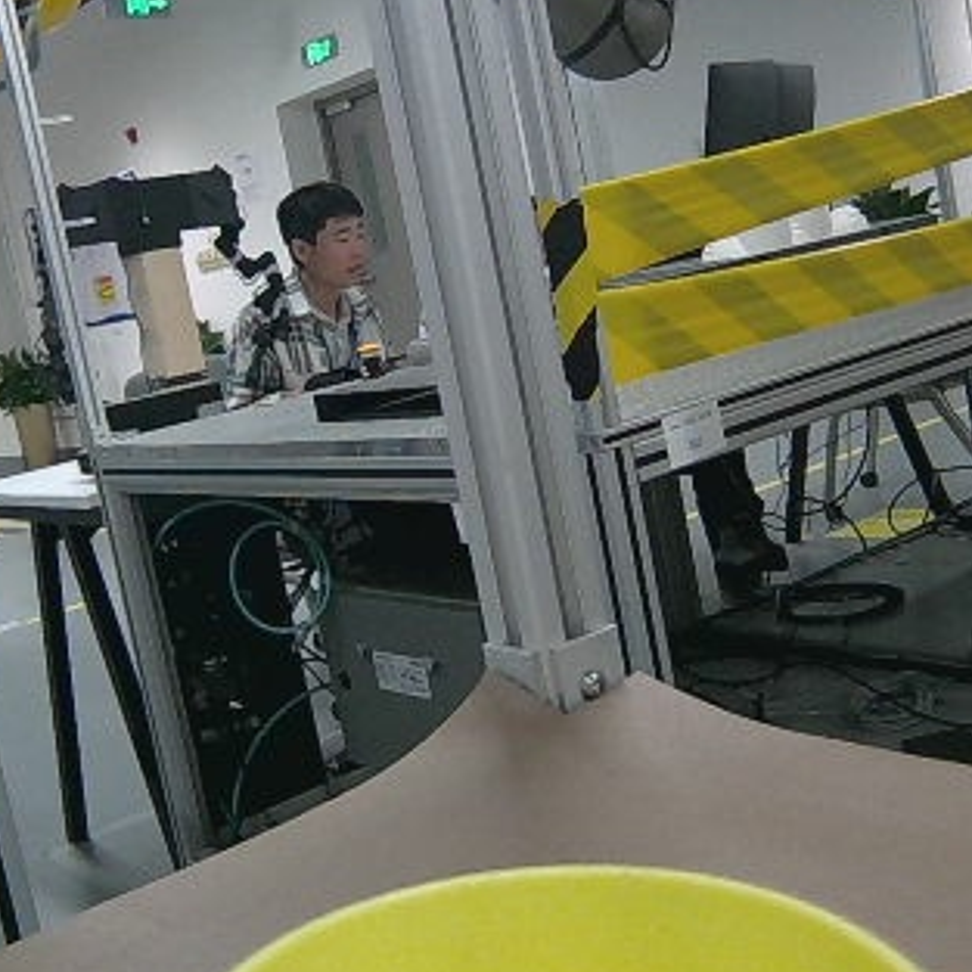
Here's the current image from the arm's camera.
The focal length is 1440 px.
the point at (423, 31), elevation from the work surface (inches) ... 8.5
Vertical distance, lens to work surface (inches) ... 6.8
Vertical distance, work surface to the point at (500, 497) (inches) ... 2.8
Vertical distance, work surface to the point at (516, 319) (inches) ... 4.9
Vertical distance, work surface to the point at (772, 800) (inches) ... 0.0
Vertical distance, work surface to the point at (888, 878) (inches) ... 0.0
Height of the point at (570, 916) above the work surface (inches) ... 2.8
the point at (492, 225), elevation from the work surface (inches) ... 6.1
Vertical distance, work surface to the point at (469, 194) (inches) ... 6.5
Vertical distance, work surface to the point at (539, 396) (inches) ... 3.9
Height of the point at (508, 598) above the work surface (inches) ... 1.5
